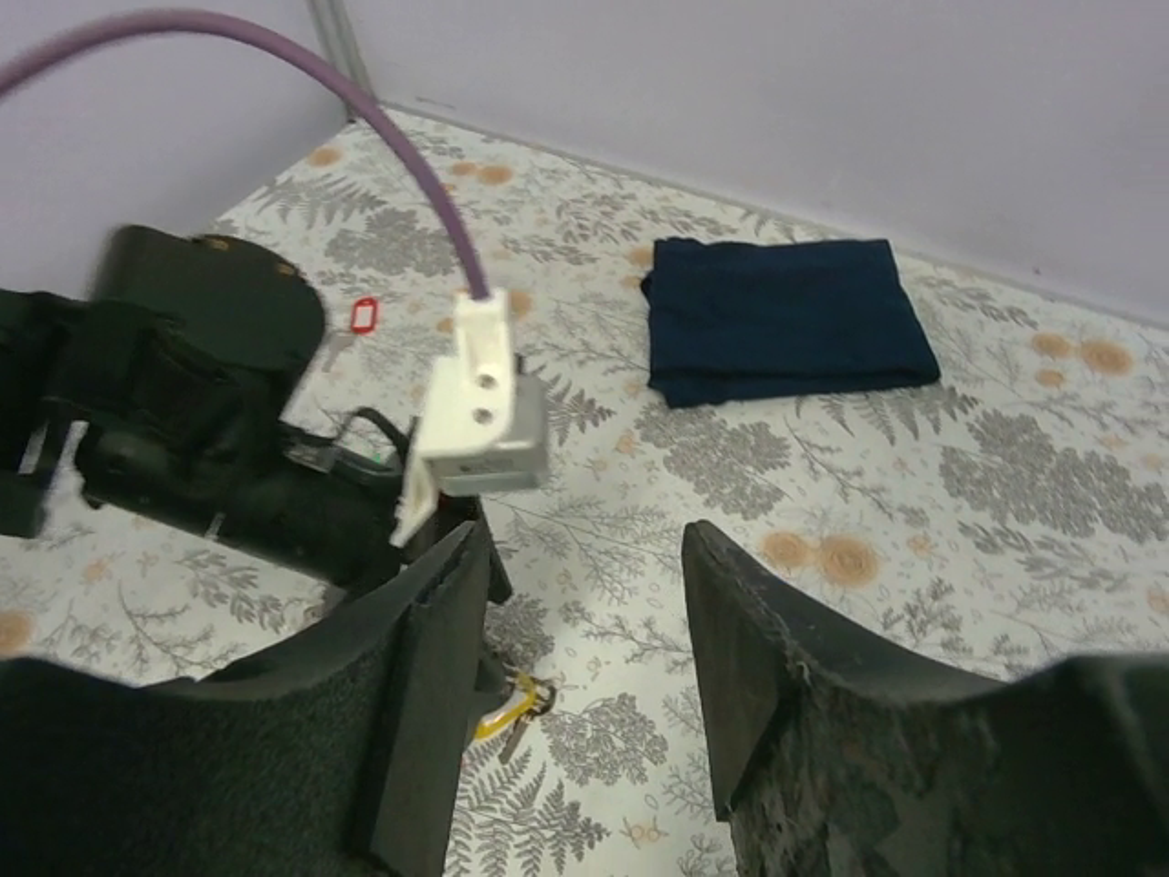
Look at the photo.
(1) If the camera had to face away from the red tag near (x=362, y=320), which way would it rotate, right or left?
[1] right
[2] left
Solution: [1]
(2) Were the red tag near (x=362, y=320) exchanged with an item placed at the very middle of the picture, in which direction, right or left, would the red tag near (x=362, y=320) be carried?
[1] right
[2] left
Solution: [1]
